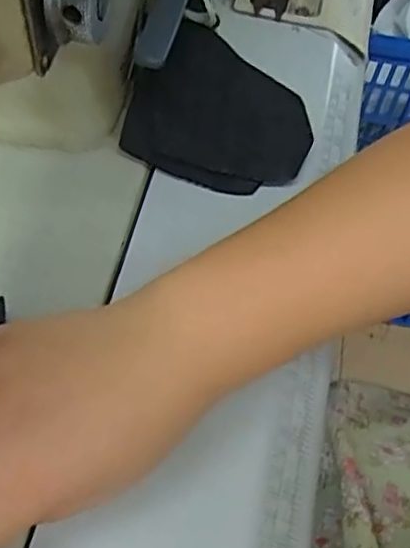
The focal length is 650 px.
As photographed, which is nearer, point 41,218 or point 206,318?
point 206,318

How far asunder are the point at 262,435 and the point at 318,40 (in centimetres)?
28.5

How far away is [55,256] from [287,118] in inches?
6.61

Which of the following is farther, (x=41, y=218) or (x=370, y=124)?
(x=370, y=124)

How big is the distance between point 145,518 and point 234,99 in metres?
0.255

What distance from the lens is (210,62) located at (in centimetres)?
42.5

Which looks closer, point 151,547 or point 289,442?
point 151,547

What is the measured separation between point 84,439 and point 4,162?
8.03 inches

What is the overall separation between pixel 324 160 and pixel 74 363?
0.745 feet

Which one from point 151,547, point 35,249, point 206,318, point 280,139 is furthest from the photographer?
point 280,139

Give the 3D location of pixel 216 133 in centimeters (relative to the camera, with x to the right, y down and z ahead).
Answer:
(0.8, -8.5, 39.6)

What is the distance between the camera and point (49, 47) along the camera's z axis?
0.262 meters

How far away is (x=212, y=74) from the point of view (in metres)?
0.420

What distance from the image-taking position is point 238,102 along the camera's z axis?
411 millimetres

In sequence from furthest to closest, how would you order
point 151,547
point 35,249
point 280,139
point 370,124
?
point 370,124 → point 280,139 → point 35,249 → point 151,547

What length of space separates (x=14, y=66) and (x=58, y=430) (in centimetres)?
14.0

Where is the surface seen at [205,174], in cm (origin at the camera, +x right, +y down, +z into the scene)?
(0.0, -5.8, 38.2)

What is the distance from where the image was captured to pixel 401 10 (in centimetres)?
80.4

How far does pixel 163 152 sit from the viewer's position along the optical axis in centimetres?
38.4

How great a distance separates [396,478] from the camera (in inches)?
17.53

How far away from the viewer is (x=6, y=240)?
1.171 feet

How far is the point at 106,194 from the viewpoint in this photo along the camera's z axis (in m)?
0.374

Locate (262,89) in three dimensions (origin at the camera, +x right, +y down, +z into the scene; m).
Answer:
(0.037, -0.118, 0.417)
